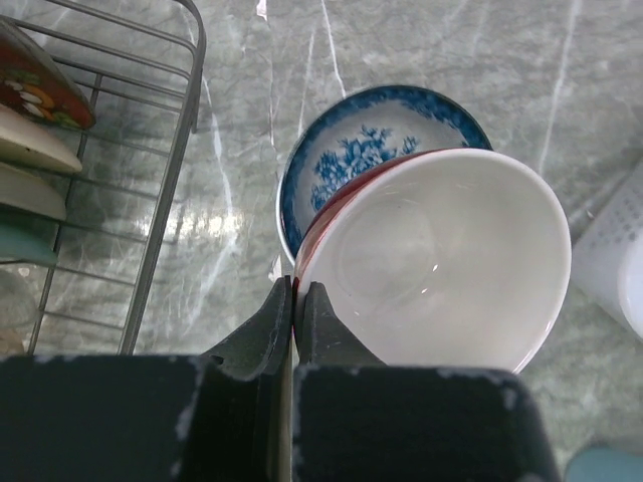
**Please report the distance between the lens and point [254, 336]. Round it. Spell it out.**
nine centimetres

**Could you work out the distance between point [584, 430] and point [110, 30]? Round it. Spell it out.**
forty-nine centimetres

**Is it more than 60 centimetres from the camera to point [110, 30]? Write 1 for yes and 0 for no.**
0

